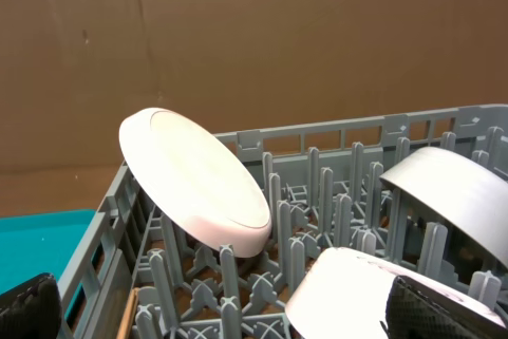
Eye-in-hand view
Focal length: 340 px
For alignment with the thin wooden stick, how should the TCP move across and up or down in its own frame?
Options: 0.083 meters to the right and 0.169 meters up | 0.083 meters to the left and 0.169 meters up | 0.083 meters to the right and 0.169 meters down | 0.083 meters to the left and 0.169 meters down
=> 0.083 meters to the left and 0.169 meters down
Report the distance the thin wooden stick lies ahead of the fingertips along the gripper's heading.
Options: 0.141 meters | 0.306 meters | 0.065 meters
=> 0.141 meters
